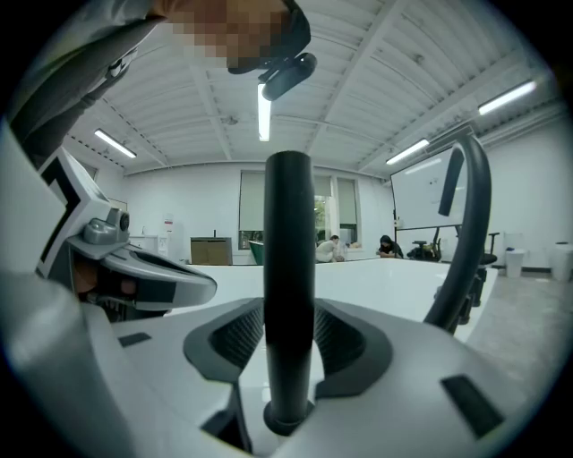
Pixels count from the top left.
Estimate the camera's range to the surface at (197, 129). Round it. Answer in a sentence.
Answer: The camera is 1.9 m from the surface at (197, 129).
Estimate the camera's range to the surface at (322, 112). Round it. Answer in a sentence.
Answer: The camera is 1.8 m from the surface at (322, 112).
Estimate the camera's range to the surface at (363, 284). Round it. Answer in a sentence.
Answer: The camera is 0.7 m from the surface at (363, 284).
